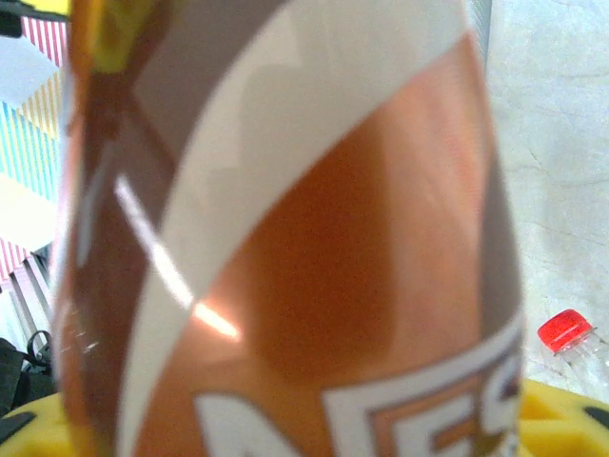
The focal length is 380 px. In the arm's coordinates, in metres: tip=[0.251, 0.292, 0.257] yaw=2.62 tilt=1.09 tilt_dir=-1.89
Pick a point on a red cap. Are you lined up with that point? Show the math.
Red cap: pixel (566, 330)
Spot straight below the gripper: (424, 442)
Gap right in the picture ≈ 0.107 m
Gap up in the picture ≈ 0.056 m
Picture right, in the arm's axes = (cos(yaw), sin(yaw)) = (cos(2.62), sin(2.62)) = (-0.867, 0.498)
Picture up, in the arm's axes = (-sin(yaw), cos(yaw)) = (-0.498, -0.867)
Move = gap right × picture right + gap up × picture up = 0.107 × (-0.867, 0.498) + 0.056 × (-0.498, -0.867) = (-0.121, 0.005) m
Goal = tip + move = (0.251, 0.292) + (-0.121, 0.005) = (0.130, 0.297) m
Distance to move = √((-0.121)² + 0.005²) = 0.121 m
Lined up (within 0.02 m)? 0.121 ≥ 0.02, so no
